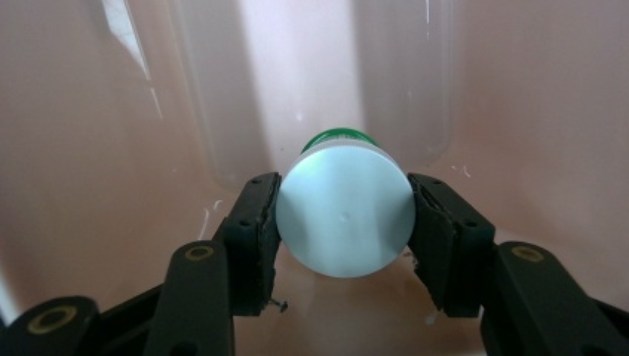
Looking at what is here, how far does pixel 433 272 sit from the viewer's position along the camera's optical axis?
75mm

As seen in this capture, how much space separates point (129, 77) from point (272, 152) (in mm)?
85

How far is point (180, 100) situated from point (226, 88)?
0.086 ft

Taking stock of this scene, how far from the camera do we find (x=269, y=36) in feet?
0.550

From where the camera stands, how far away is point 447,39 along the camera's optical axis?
173mm

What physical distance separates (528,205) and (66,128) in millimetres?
281

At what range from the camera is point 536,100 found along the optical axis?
18.6 cm

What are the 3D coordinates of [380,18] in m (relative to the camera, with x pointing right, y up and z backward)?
(0.035, 0.083, -0.168)

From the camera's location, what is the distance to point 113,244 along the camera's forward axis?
199 millimetres

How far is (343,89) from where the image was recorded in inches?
7.02

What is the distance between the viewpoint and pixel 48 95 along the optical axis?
16.9cm

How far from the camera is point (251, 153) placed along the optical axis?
186 millimetres

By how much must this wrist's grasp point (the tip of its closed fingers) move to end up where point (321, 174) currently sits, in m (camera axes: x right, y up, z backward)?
(-0.007, 0.007, 0.037)

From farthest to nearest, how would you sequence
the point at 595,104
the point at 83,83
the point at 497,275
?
the point at 595,104, the point at 83,83, the point at 497,275

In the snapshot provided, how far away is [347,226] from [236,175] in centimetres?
12.4

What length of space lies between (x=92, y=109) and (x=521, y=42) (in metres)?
0.237

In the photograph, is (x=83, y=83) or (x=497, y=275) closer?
(x=497, y=275)

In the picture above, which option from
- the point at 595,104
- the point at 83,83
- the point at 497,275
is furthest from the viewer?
the point at 595,104

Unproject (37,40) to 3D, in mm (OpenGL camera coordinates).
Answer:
(-139, 69, -161)

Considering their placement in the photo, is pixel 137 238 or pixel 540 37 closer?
pixel 540 37

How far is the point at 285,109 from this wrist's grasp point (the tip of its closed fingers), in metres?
0.084

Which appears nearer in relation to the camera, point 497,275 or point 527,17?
point 497,275

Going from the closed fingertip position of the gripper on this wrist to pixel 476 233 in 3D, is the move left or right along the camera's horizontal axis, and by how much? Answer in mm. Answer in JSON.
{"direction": "right", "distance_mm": 25}

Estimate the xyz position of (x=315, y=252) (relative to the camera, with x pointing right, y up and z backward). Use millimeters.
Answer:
(0, -19, -80)

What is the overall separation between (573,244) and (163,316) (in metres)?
0.264

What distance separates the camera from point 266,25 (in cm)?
16.6

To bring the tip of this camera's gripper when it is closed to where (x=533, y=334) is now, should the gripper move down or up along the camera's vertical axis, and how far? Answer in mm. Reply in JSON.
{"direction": "down", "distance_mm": 17}
